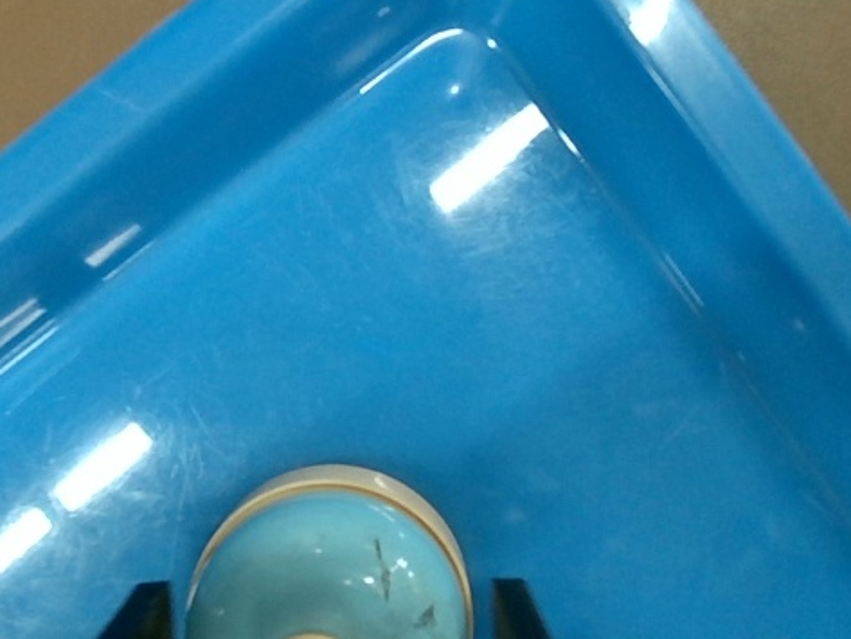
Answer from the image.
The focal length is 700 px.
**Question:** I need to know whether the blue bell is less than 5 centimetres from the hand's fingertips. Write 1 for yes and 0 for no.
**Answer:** 1

